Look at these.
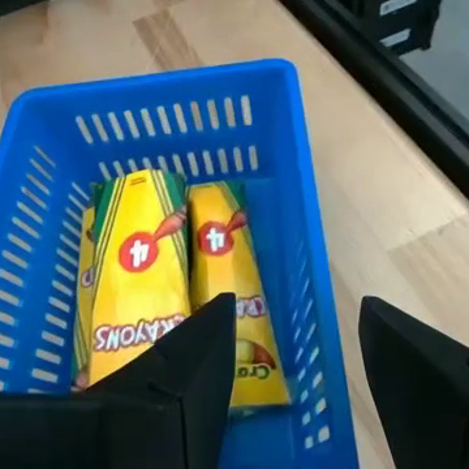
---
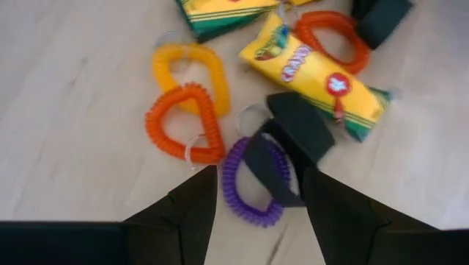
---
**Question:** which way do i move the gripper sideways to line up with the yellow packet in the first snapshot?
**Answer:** left

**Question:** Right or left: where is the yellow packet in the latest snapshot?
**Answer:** right

